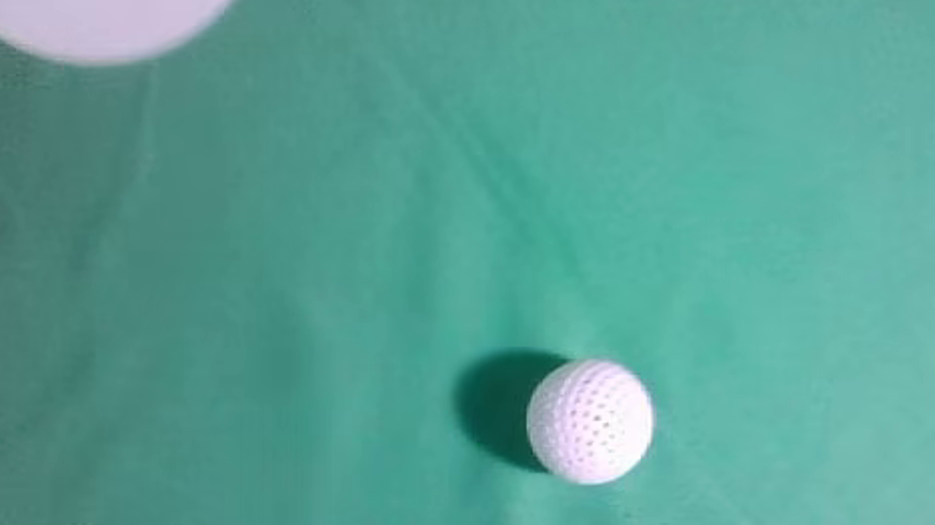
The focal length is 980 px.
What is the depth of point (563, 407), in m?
0.31
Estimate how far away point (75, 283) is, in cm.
34.2
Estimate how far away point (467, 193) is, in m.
0.35
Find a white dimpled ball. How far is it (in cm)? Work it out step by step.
Location: (589, 409)
Edge pixels: (546, 466), (635, 377)
Apparent size = √((635 − 546)² + (466 − 377)²) = 126 px
True size ≈ 4.0 cm
Depth = focal length × true size ÷ apparent size = 980 × 4.0 ÷ 126 = 31.1 cm
